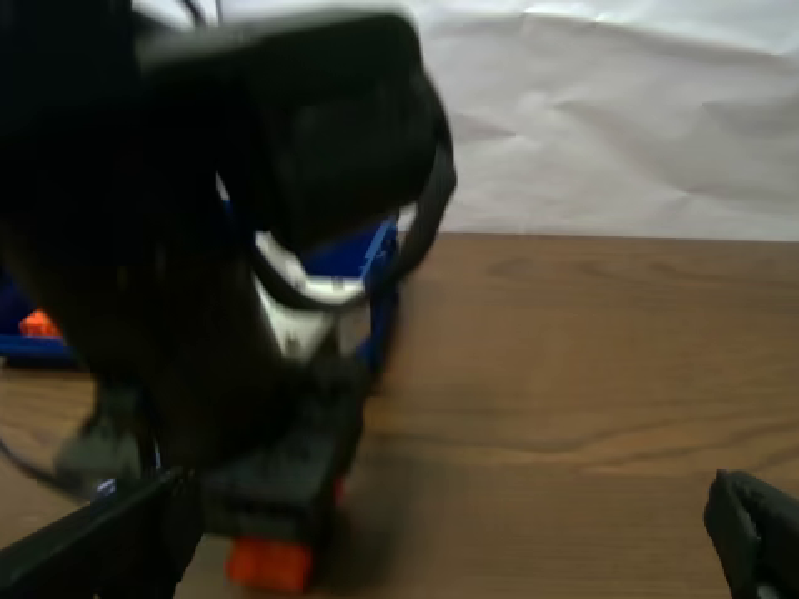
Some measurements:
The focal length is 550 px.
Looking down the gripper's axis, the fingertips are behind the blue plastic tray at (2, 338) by 242 millimeters.
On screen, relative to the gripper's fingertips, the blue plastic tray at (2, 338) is higher.
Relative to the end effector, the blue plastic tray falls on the left.
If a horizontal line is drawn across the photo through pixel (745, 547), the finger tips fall above it.
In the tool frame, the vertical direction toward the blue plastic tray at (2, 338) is down.
